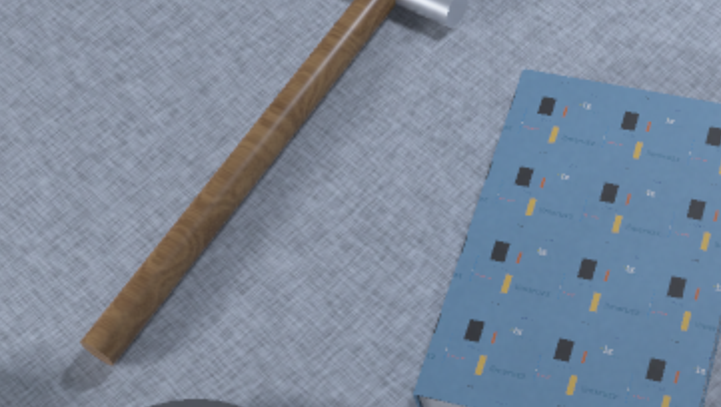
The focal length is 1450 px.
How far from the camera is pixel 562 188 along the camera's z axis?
892 mm

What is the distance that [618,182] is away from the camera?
0.887 metres

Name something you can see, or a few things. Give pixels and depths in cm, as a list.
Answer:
- hammer (274, 130): 96.4 cm
- book (596, 272): 85.8 cm

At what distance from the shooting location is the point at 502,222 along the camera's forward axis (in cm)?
88.7

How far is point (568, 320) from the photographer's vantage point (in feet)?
2.773

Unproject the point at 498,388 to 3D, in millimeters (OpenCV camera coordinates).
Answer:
(79, 106, 832)

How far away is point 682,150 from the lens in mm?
890

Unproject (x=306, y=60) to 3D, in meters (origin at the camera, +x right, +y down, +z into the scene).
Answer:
(-0.036, -0.096, 0.990)

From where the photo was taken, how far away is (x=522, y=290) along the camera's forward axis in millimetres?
861

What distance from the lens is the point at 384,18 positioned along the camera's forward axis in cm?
101.5

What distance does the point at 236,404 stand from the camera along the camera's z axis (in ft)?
2.932
